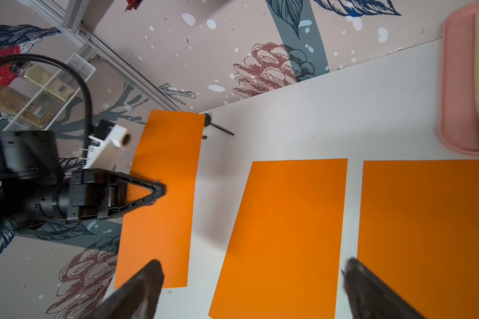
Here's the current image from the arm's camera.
Prompt: What is the vertical displacement of the narrower orange sheet @ [279, 277] from the gripper axis in the gripper's own frame (meters)? Reply in plain English.
Response: Jog 0.199 metres down.

Prompt: Left of the end effector or right of it, where's the paper @ [436, 234]? Reply in plain English.
Response: Right!

Prompt: In this wrist-cam shot, is the narrower orange sheet @ [279, 277] on the left or the right side of the fingers? Reply in plain English.
Response: right

Prompt: If the end effector travels 0.044 metres straight along where it's pointed, does it stop short of the paper @ [436, 234]?
Response: yes

Prompt: In this picture, how far from the camera is the narrower orange sheet @ [279, 277] (meters)? Reply in plain English.
Response: That's 0.297 metres.

